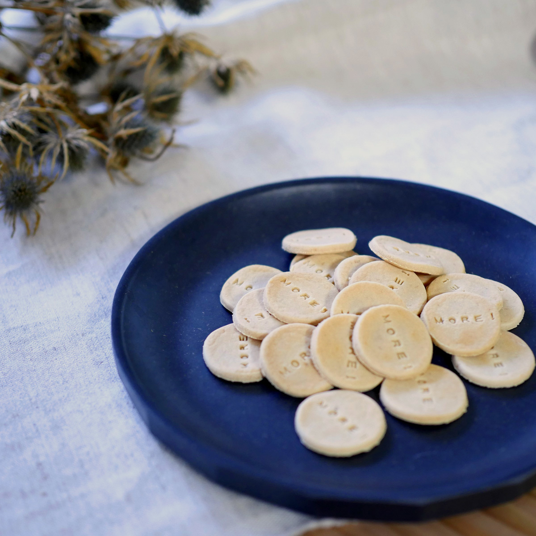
- the surface at (529, 264) depth (cm): 43.8
- the beige cracker at pixel (339, 423) depth (cm): 35.9
- the dried thistle flower at pixel (129, 137) depth (cm): 51.6
